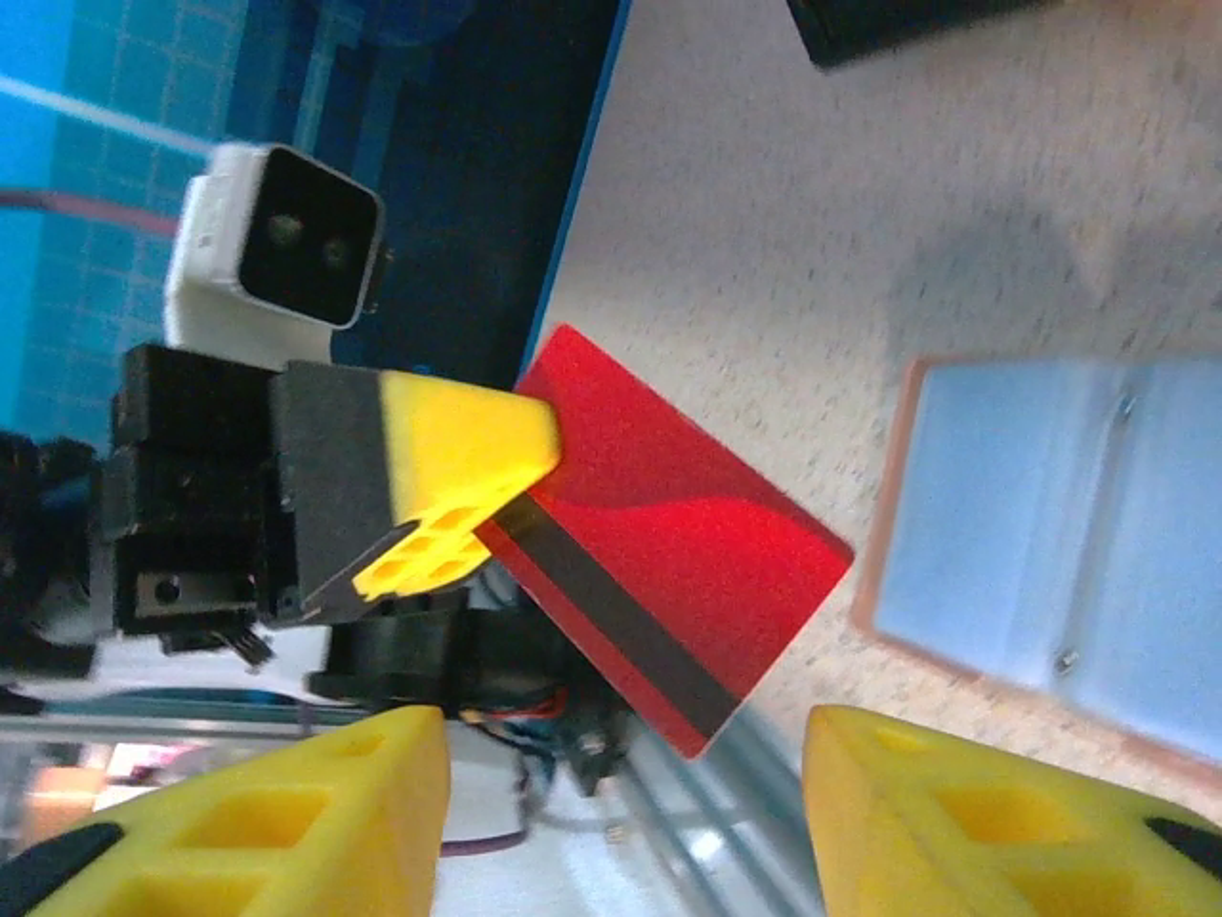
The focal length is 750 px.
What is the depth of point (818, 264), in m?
0.35
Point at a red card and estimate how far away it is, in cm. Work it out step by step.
Pixel: (680, 572)
Edge pixels: (561, 628), (711, 438)
Span in pixels = √((711 − 561)² + (628 − 438)²) = 242 px
True span ≈ 5.3 cm
Distance = focal length × true span / span in pixels = 750 × 5.3 / 242 = 16.4 cm
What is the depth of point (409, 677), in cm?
41.6
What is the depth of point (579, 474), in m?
0.17
